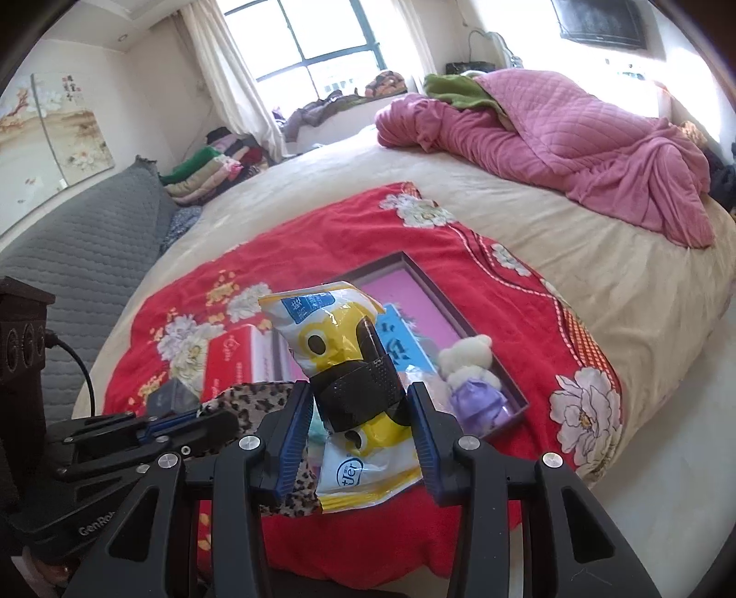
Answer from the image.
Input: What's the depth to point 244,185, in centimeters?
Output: 154.5 cm
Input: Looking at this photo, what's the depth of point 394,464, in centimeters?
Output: 9.8 cm
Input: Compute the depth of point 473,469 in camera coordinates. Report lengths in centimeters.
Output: 6.5 cm
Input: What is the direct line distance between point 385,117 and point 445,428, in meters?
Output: 1.185 m
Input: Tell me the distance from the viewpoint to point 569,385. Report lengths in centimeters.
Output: 22.5 cm
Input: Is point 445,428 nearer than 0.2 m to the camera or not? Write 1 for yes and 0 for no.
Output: 1
